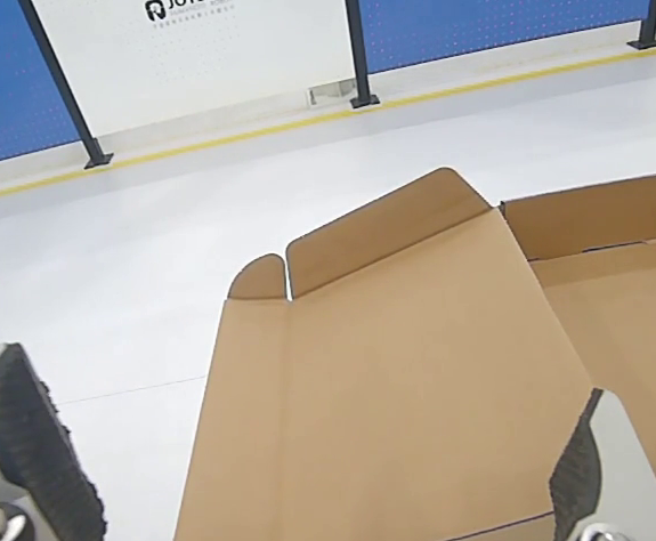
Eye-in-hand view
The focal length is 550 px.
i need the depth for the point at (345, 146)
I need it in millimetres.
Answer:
roughly 2402 mm
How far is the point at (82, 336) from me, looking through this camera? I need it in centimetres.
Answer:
roughly 160.4 cm
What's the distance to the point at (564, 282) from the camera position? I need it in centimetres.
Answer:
roughly 48.4 cm
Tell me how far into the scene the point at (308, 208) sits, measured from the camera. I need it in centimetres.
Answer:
roughly 200.5 cm
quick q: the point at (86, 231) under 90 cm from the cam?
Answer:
no
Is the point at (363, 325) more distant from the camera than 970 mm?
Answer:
no
